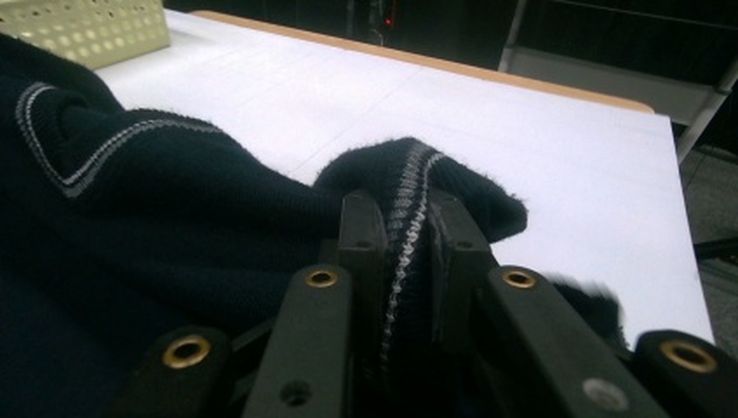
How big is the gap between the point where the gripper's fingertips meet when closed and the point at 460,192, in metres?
0.025

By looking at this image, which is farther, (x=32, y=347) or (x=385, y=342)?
(x=32, y=347)

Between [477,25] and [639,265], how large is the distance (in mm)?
1594

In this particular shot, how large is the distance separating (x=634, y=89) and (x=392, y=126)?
156.3cm

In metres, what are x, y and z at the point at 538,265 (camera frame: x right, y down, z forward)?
(0.106, 0.035, 0.234)

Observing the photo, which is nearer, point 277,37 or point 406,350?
point 406,350

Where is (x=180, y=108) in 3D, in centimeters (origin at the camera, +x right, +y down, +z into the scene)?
(-18.8, -10.0, 37.6)

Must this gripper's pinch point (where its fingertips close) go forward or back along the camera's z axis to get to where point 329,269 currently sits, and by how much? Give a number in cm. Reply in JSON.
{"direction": "back", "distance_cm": 3.9}

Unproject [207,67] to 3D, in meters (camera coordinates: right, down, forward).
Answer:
(-0.199, -0.176, 0.467)

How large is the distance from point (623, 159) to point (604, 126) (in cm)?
6.5

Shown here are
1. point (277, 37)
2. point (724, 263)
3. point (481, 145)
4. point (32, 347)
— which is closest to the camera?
point (32, 347)

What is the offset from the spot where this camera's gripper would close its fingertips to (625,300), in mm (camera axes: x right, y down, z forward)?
(141, 47, 106)

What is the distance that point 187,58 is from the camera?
0.489 metres

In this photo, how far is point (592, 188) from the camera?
0.302 m

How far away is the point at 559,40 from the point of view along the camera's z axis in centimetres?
151.3

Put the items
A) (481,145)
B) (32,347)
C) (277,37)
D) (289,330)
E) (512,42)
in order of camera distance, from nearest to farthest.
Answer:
(289,330), (32,347), (481,145), (277,37), (512,42)

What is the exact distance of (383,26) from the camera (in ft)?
6.470

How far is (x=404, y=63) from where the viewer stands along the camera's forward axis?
0.503 m

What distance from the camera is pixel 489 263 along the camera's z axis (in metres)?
0.078

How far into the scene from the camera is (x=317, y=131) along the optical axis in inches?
13.85

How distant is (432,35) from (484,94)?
1.478m

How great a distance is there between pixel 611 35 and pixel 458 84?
4.562ft

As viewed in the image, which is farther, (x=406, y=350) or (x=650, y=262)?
(x=650, y=262)

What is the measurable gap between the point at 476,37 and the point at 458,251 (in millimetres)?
1769

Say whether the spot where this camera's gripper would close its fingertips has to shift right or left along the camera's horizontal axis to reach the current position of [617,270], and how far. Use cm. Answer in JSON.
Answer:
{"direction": "right", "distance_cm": 14.7}

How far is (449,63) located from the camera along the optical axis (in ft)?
1.839

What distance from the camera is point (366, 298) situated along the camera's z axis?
8.2 cm
